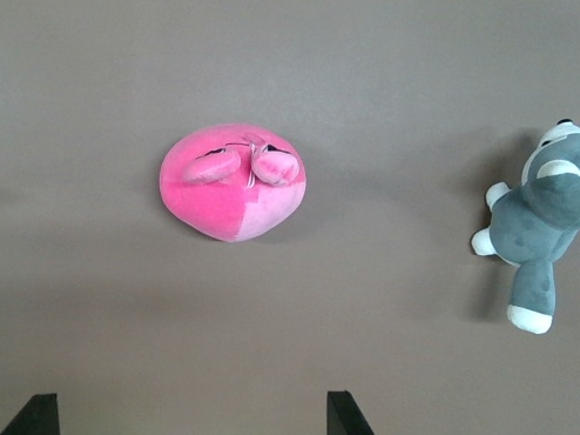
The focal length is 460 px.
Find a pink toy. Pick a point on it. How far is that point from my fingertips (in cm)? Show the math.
Where the fingertips would meet: pixel (193, 399), depth ≈ 16.4 cm
Pink toy: pixel (233, 178), depth ≈ 51.7 cm
Ahead = object depth − fingertip depth = 51.7 − 16.4 = 35.3 cm
Right of the fingertips ≈ 2.2 cm
Down from the fingertips ≈ -12.3 cm
Straight-line distance = √(ahead² + right² + down²) = √(35.3² + 2.2² + (-12.3)²) = 37.4 cm
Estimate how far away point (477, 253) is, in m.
0.691
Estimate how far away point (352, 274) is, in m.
0.700
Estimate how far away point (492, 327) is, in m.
0.718
